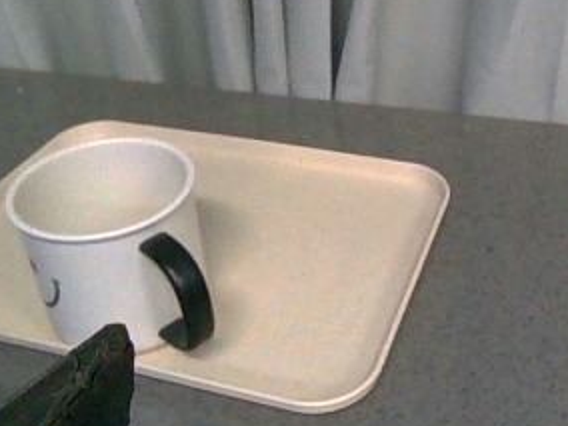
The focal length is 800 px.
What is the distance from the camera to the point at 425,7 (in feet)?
2.022

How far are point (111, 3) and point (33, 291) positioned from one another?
0.303 metres

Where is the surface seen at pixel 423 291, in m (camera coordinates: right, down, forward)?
(0.083, 0.046, 0.469)

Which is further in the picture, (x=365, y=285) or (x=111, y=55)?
(x=111, y=55)

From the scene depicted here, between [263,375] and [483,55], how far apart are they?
1.039 feet

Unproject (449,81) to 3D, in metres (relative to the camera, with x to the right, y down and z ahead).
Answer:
(0.137, -0.109, 0.645)

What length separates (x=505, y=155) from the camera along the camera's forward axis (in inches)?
23.30

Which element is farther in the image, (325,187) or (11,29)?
(11,29)

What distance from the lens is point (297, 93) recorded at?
696mm

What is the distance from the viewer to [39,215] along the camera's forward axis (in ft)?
1.449

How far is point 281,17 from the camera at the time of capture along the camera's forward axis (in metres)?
0.650

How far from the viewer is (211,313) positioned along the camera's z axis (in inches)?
16.05

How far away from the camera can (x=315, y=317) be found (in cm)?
45.8

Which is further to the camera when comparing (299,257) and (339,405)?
(299,257)

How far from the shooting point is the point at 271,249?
516 mm

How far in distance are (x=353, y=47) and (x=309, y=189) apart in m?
0.144

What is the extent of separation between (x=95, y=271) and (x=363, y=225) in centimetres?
18.9

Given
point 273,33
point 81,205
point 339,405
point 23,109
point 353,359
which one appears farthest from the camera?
point 23,109

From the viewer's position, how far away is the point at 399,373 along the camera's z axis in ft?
1.369

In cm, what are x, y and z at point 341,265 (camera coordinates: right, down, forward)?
(3.6, 3.2, 49.5)

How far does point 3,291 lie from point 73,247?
13.1cm

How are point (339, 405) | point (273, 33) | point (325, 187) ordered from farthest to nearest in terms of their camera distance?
point (273, 33)
point (325, 187)
point (339, 405)

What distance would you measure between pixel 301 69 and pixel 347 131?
7.4cm
